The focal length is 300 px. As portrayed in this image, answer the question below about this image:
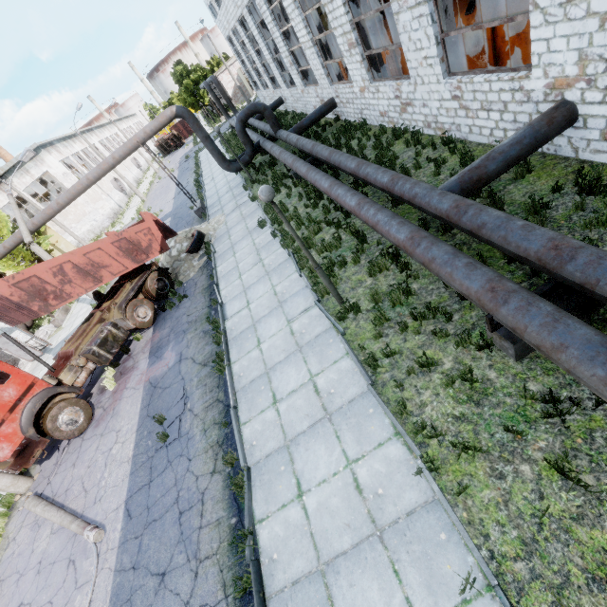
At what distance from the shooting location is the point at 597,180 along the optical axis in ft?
19.7

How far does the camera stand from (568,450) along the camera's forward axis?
12.7ft

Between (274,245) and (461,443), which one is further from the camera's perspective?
(274,245)

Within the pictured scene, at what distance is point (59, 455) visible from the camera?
10102mm

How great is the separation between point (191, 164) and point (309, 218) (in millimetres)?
31937

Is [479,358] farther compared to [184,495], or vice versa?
[184,495]

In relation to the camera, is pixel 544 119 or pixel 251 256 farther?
pixel 251 256

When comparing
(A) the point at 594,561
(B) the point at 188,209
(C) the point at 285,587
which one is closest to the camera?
(A) the point at 594,561

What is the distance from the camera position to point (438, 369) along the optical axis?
538 cm

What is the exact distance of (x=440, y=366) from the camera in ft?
17.7

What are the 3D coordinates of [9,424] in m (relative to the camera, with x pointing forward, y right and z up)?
(8.61, -8.33, -3.43)

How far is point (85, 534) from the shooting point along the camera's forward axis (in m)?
6.84

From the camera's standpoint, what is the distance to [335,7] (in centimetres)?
1120

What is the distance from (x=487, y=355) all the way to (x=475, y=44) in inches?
459

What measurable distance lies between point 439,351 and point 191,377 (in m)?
6.93

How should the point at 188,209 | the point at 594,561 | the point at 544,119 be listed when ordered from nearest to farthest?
the point at 594,561
the point at 544,119
the point at 188,209

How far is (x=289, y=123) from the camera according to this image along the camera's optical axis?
21.8 meters

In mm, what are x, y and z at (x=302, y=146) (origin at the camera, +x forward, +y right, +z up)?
(13969, -65, 7224)

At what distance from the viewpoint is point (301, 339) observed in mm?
7676

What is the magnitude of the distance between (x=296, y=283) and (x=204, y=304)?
4254 millimetres

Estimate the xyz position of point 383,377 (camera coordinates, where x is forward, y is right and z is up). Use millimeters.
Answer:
(5836, 1541, -1413)

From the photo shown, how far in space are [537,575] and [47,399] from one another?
12.6 m

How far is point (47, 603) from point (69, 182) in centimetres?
4002
